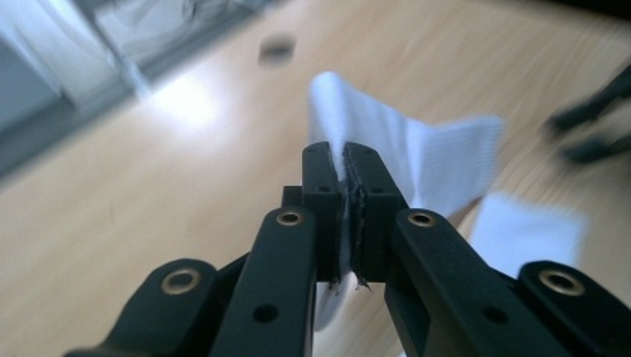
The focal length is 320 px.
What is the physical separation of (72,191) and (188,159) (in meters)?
0.124

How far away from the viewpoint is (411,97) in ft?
1.107

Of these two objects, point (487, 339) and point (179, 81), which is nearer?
point (487, 339)

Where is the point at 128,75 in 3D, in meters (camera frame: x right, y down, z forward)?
(-0.891, -0.495, 1.529)

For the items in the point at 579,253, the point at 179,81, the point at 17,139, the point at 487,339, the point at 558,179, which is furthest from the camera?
the point at 17,139

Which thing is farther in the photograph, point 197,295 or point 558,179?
point 558,179

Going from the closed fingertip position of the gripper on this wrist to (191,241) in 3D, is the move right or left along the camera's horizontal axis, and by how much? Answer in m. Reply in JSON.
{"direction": "left", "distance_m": 0.118}

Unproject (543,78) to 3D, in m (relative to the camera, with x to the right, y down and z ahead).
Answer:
(0.233, -0.103, 0.327)

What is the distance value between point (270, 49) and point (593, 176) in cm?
36.2

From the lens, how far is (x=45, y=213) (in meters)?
0.318

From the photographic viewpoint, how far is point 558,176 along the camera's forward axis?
0.269 meters

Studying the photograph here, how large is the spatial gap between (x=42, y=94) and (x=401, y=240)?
1.761 metres

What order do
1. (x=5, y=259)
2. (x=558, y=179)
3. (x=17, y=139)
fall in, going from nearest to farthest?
(x=558, y=179) → (x=5, y=259) → (x=17, y=139)

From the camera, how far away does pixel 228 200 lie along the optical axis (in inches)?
11.78

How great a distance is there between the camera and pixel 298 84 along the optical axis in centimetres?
37.0

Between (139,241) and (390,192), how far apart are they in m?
0.276

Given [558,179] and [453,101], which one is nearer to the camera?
[558,179]

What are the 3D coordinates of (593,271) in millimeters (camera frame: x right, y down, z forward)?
(196, 66, 227)

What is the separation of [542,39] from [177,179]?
42.2 centimetres

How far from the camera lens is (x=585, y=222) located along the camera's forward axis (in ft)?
0.806

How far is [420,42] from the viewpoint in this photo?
15.04 inches

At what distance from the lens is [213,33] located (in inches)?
63.92

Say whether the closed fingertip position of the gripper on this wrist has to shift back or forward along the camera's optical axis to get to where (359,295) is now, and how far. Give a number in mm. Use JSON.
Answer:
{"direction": "forward", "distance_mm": 125}

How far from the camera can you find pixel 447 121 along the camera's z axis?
315 mm

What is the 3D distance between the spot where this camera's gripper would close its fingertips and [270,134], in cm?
23.6

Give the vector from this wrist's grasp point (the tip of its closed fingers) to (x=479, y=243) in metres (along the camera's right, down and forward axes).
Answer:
(0.115, 0.047, 0.132)

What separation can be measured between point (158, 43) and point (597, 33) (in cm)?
168.7
